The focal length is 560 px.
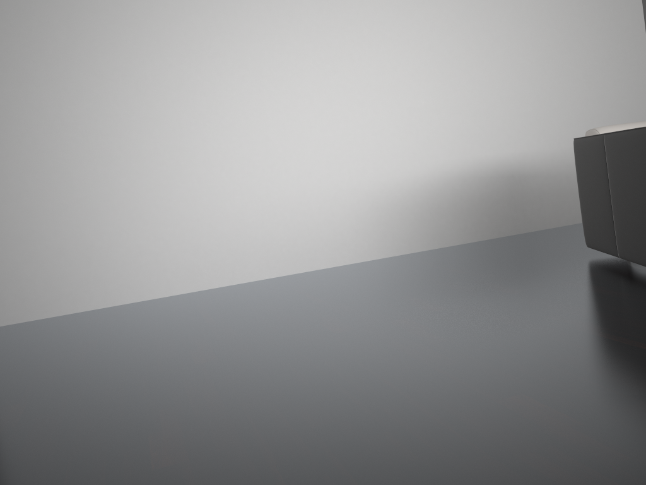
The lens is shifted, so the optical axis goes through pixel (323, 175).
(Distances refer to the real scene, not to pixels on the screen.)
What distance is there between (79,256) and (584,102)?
394 cm

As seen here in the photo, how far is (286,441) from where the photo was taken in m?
1.31

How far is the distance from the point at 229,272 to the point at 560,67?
3.07 metres

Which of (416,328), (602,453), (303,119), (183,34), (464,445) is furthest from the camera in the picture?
(303,119)

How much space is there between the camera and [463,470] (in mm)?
1095

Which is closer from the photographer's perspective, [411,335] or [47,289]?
[411,335]

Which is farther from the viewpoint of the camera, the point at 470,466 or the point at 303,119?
the point at 303,119

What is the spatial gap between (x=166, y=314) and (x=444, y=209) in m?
2.12

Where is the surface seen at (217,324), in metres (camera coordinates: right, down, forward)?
(-0.48, 0.68, 2.53)

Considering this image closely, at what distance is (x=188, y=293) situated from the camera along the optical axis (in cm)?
338

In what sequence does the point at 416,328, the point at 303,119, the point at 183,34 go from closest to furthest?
the point at 416,328
the point at 183,34
the point at 303,119

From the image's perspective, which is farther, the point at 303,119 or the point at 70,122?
the point at 303,119

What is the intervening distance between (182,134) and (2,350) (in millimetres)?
1519

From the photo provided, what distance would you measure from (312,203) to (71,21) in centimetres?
184

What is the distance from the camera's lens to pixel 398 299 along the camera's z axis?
2.59 metres

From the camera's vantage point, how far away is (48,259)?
3.16 meters

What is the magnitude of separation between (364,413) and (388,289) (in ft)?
4.75

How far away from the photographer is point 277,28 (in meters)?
3.68

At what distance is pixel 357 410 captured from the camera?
4.69 ft

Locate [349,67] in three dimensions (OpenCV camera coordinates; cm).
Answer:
(18, -75, 385)

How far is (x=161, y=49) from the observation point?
11.2 feet

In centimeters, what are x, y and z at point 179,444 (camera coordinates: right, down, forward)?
(-35, 66, 135)

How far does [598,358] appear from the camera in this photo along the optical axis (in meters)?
1.59
